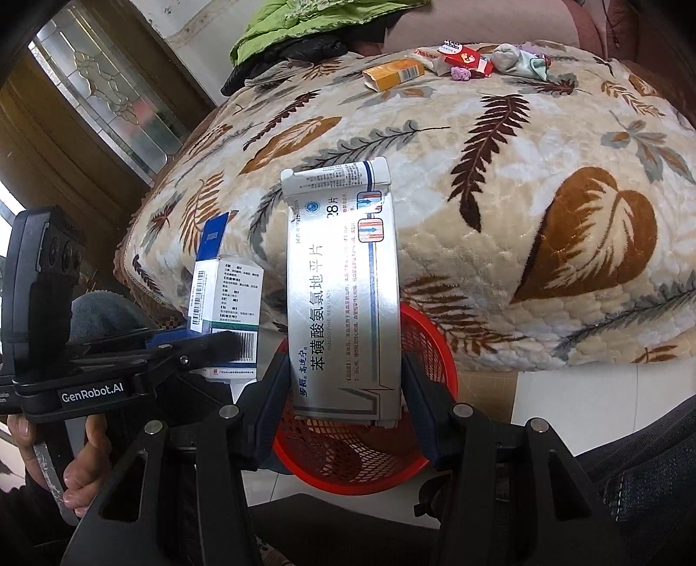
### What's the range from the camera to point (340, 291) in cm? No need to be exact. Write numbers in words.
Twelve centimetres.

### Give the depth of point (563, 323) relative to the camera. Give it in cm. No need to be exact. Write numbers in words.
Twenty centimetres.

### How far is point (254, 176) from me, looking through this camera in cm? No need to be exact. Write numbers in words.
Thirty-one centimetres.

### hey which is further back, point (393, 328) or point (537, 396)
Point (537, 396).

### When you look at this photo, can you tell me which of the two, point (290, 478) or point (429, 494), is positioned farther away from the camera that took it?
Point (290, 478).

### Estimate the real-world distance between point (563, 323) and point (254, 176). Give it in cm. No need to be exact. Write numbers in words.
Forty centimetres.

